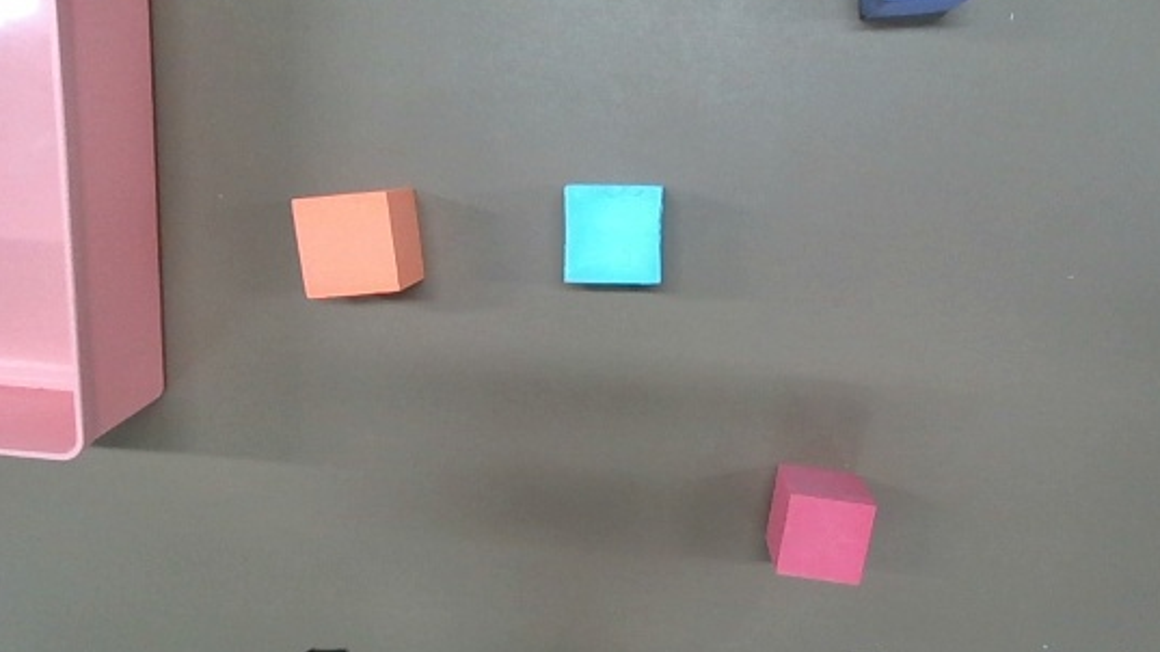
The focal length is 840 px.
If the two vertical halves of the frame changed places, would the orange cube at (361, 242) be found to the right of the centre line?
yes
If you walked around to the far side and faced the camera, would the red cube at (821, 525) be on your left or right relative to the blue block at (616, 232)?
left
If the blue block at (616, 232) were shoved sideways into the red cube at (821, 525), which side of the blue block at (616, 232) would take the hit, right or left, as the camera sees it?
right
Reading the image from its top edge downward, does the red cube at (821, 525) come before the blue block at (616, 232)?
no
To push the orange cube at (361, 242) off the nearer of the photo's left and right edges, which side of it do I poke, left or right?
right
